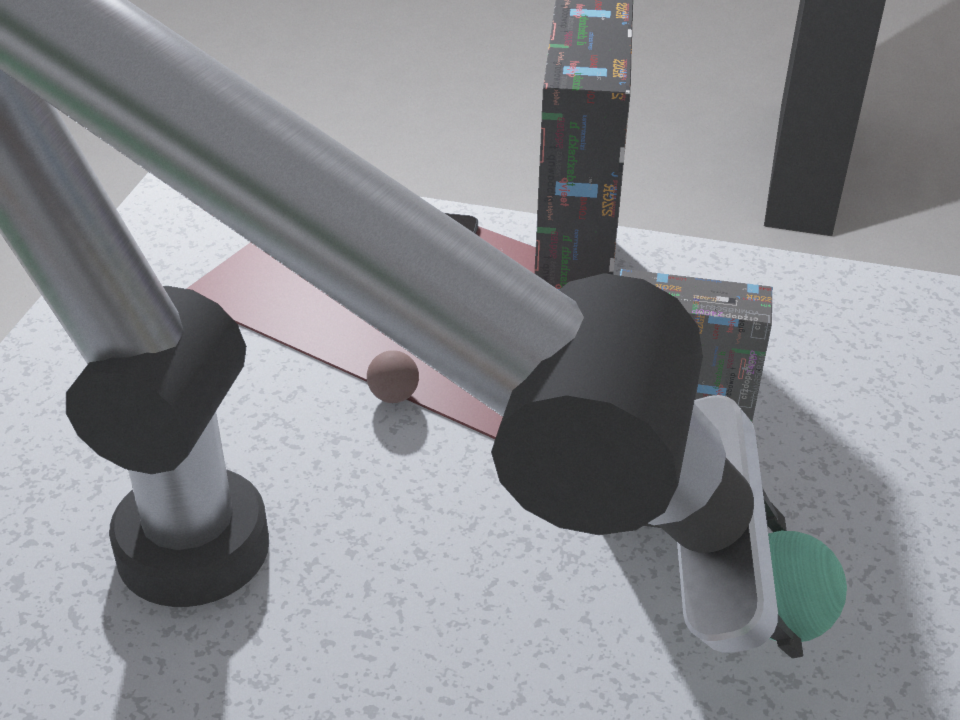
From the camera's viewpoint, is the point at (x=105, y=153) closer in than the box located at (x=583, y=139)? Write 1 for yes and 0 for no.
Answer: 0
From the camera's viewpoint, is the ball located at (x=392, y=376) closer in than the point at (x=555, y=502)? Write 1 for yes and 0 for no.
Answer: 0
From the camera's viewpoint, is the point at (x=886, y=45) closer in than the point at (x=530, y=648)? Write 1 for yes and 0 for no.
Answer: 0
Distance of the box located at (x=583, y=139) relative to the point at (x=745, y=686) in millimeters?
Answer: About 382 millimeters
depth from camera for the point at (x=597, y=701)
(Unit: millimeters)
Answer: About 757 millimeters
